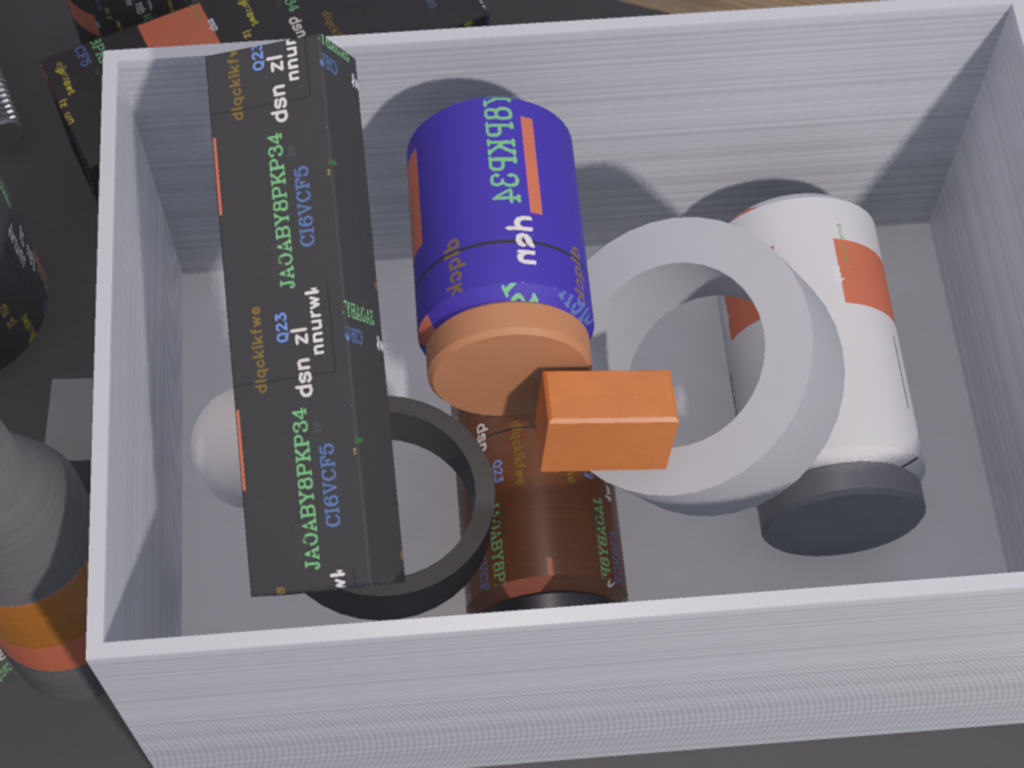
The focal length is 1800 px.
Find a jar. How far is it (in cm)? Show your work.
Position in the image: (497, 253)
Opposite edges: (484, 97), (513, 414)
Span in pixels = √((513 - 484)² + (414 - 97)²) = 318 px
Physical span ≈ 12.7 cm
Depth = focal length × physical span / span in pixels = 1800 × 12.7 / 318 = 71.9 cm
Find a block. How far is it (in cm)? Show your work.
Position in the image: (605, 420)
Opposite edges: (535, 421), (678, 419)
Span in pixels = √((678 - 535)² + (421 - 419)²) = 143 px
Physical span ≈ 5.6 cm
Depth = focal length × physical span / span in pixels = 1800 × 5.6 / 143 = 70.5 cm
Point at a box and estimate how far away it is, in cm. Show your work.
Position in the image: (303, 319)
Opposite edges: (276, 42), (328, 590)
Span in pixels = √((328 - 276)² + (590 - 42)²) = 550 px
Physical span ≈ 20.1 cm
Depth = focal length × physical span / span in pixels = 1800 × 20.1 / 550 = 65.8 cm
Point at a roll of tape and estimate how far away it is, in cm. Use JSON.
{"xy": [789, 374], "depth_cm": 69.2}
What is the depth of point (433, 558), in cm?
81.0
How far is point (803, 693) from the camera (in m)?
0.714
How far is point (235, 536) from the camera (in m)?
0.814
